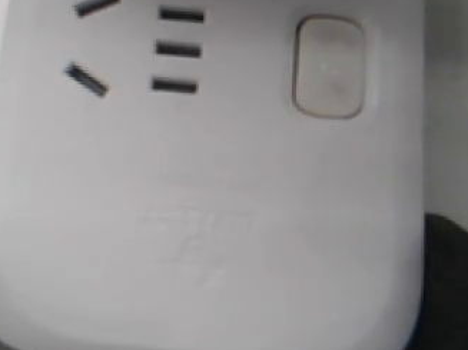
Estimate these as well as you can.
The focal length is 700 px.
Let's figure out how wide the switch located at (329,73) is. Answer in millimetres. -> 11 millimetres
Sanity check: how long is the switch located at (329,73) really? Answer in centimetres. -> 1.7 centimetres
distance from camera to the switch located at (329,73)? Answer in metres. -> 0.113 metres
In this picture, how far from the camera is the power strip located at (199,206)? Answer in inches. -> 4.2 inches
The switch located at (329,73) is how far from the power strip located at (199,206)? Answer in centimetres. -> 3.0 centimetres
